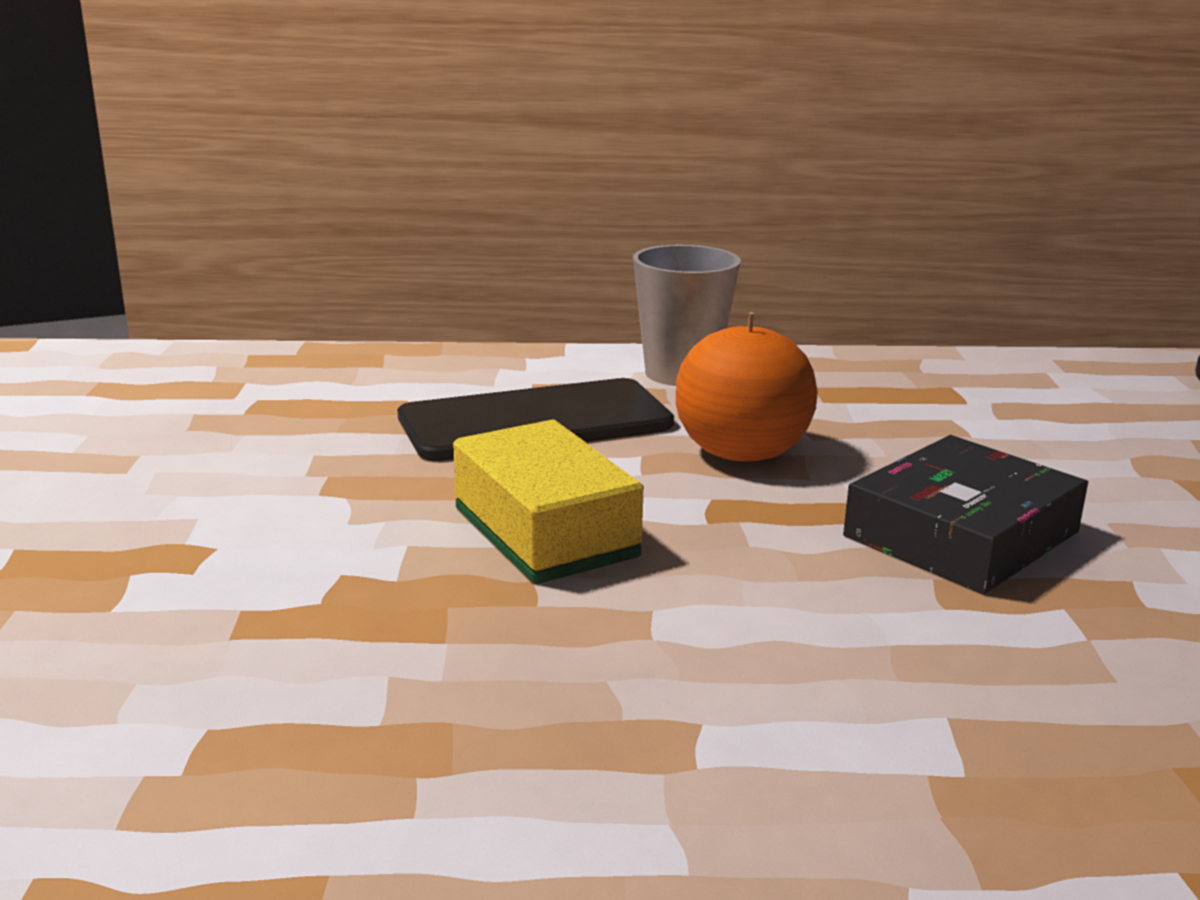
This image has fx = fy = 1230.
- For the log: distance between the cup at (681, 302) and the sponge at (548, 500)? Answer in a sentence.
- They're about 9.6 in apart.
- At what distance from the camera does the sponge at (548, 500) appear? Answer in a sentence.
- It's about 21.0 in away.
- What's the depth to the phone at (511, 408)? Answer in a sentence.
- It's roughly 27.9 in from the lens.
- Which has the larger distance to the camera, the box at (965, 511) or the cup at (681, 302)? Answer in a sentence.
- The cup is further away.
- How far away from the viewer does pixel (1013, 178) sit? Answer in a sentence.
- It's roughly 43.7 in from the lens.
